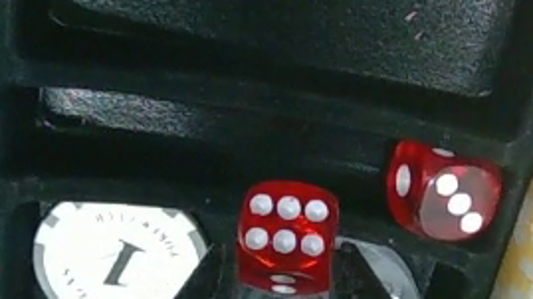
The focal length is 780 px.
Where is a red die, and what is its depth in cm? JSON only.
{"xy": [286, 236], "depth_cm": 13.7}
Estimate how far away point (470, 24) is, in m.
0.156
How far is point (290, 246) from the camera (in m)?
0.137
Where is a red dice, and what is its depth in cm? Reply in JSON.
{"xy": [444, 197], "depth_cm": 15.0}
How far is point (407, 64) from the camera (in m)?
0.159
